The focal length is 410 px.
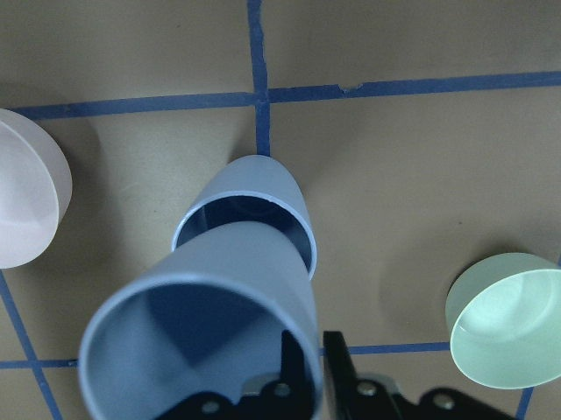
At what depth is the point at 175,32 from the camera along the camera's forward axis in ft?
0.872

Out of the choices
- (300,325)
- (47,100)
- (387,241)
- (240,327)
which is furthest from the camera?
(387,241)

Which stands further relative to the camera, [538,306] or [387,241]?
[538,306]

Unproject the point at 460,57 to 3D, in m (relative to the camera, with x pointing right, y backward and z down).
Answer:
(0.118, -0.270, -0.101)

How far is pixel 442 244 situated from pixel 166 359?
0.788 ft

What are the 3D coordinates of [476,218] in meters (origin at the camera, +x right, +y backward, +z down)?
(0.152, -0.319, 0.006)

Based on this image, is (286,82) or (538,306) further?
(538,306)

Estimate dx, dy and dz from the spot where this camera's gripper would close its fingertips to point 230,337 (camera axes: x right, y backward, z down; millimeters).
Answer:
(-37, -39, 5)

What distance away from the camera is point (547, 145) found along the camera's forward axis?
294 mm

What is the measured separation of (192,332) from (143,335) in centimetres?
2.9

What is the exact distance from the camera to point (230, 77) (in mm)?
277

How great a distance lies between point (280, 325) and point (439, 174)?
176 millimetres

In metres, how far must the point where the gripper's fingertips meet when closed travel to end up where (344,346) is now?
0.021

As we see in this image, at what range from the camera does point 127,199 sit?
1.033 ft

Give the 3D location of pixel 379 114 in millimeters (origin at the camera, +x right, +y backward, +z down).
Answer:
(68, -286, -67)

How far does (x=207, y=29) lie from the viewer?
265 mm

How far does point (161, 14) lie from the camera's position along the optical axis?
261 millimetres

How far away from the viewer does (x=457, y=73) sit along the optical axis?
0.899 feet

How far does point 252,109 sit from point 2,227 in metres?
0.217

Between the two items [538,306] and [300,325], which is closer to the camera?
[300,325]

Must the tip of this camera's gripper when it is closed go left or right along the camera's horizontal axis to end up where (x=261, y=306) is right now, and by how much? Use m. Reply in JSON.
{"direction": "left", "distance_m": 0.022}

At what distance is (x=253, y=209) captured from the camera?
295 mm

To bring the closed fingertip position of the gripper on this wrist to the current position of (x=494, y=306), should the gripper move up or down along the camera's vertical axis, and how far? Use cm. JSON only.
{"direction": "down", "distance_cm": 2.6}

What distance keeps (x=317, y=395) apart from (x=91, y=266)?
0.896 ft

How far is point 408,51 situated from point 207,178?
0.546ft

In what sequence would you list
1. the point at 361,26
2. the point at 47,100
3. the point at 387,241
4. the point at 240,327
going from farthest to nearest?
1. the point at 387,241
2. the point at 47,100
3. the point at 361,26
4. the point at 240,327

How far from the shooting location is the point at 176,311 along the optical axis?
19.0 cm
